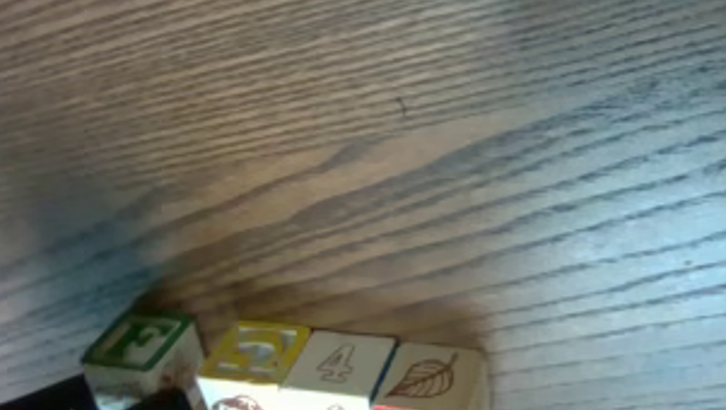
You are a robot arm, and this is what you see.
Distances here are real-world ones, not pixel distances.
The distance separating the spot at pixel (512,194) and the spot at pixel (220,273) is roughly 0.110 m.
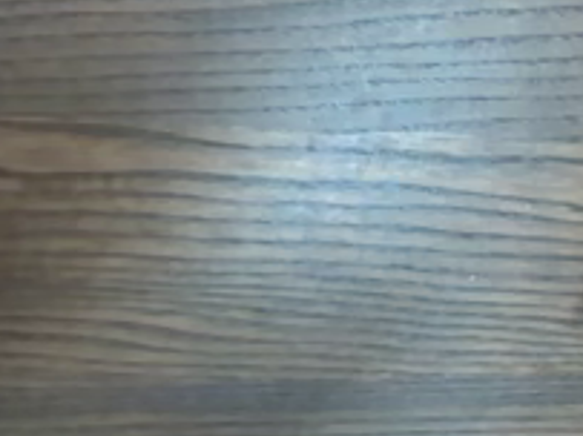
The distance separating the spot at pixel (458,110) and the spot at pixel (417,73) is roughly 0.016 m.
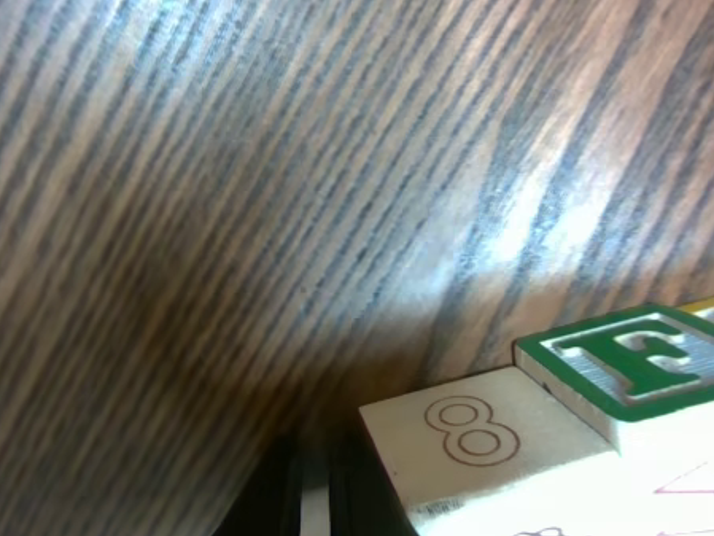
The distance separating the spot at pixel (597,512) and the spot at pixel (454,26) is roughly 0.074 m.
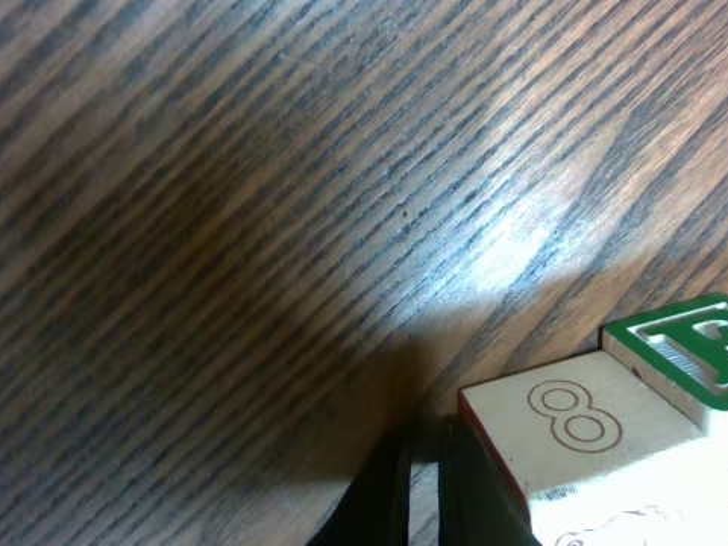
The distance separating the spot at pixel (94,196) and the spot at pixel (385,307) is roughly 0.046 m.
